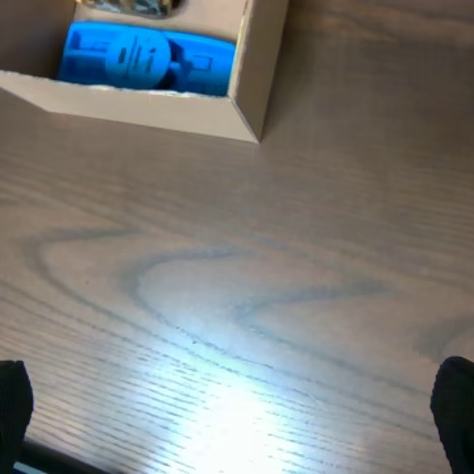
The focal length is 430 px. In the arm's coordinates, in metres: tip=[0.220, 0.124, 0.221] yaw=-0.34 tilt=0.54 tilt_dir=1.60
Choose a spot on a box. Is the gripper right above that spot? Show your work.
Box: pixel (16, 28)
Spot straight below the gripper: (295, 303)
Error right in the image ≈ -0.200 m
Error up in the image ≈ 0.204 m
Image right, in the arm's axes = (cos(yaw), sin(yaw)) = (cos(-0.34), sin(-0.34)) = (0.943, -0.333)
Image up, in the arm's axes = (-sin(yaw), cos(yaw)) = (0.333, 0.943)
Move = error right × image right + error up × image up = -0.200 × (0.943, -0.333) + 0.204 × (0.333, 0.943) = (-0.121, 0.259) m
Target = tip + move = (0.220, 0.124) + (-0.121, 0.259) = (0.099, 0.383) m
Length of the move = √((-0.121)² + 0.259²) = 0.286 m
Lined up (within 0.02 m)? 0.286 ≥ 0.02, so no
